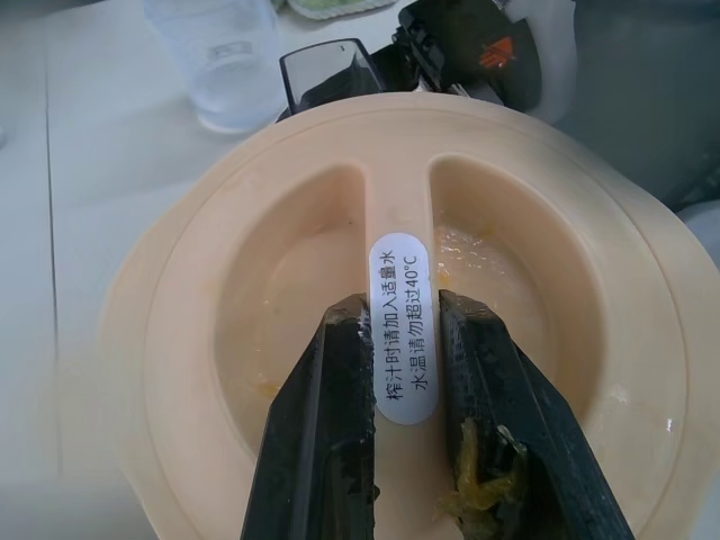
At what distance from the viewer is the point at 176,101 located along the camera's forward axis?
37.7 cm

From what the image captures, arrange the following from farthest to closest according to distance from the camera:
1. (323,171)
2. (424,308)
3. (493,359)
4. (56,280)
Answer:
1. (56,280)
2. (323,171)
3. (424,308)
4. (493,359)

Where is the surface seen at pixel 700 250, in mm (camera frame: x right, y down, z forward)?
(84, -5, 108)

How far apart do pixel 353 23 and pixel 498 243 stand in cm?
37.0

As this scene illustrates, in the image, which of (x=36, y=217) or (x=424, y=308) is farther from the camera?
(x=36, y=217)

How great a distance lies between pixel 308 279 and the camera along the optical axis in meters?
0.128

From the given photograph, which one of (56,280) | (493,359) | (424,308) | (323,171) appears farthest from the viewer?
(56,280)

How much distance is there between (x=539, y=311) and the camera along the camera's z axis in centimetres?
12.0

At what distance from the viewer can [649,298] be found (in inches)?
3.99

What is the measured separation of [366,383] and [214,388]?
0.170 ft

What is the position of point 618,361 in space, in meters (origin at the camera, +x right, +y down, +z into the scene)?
(0.056, 0.020, 0.095)

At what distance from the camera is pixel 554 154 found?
121mm

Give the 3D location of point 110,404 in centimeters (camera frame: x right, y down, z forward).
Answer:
(-5.8, 3.2, 10.4)

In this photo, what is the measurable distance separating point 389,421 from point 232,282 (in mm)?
57

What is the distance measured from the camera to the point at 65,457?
24.7cm

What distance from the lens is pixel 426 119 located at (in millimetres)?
128

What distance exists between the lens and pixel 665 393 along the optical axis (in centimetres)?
9.1

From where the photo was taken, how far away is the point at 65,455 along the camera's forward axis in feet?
0.812

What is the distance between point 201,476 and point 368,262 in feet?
0.192

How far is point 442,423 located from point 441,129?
0.264 ft

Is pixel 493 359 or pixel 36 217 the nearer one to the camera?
pixel 493 359

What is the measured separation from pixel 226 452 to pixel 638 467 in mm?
85

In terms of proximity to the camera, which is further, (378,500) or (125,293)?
(125,293)
